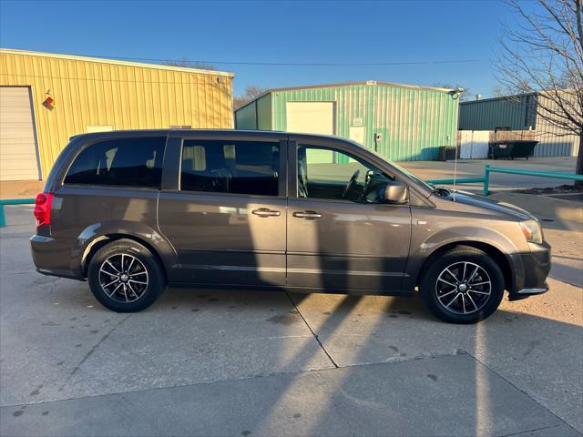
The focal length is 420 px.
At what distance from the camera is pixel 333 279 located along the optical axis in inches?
159

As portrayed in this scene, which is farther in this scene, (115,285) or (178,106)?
(178,106)

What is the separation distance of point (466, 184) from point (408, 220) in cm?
1305

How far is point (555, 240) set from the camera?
7.29 metres

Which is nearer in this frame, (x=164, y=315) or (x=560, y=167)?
(x=164, y=315)

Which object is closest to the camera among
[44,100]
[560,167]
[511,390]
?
[511,390]

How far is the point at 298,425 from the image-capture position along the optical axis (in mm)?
2566

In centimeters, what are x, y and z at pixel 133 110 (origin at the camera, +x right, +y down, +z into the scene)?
(-693, -473, 1834)

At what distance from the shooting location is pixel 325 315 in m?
4.23

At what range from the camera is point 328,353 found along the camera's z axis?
3.45 m

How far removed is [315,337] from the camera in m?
3.74

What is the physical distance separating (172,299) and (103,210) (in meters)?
1.25

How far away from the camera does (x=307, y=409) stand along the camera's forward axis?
272cm

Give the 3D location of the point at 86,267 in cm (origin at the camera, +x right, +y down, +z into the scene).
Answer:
(-211, 50, 431)

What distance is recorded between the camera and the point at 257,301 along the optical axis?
4.59 meters

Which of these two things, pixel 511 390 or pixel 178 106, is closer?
pixel 511 390

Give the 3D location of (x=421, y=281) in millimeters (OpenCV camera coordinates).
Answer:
(1252, 611, 4035)

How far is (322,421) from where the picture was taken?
8.55 feet

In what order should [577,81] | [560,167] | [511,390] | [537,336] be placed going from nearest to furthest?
1. [511,390]
2. [537,336]
3. [577,81]
4. [560,167]

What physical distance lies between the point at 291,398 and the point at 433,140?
29.4 m

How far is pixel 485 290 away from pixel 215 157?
290cm

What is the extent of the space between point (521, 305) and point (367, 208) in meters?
2.14

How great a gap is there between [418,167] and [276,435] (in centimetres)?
2376
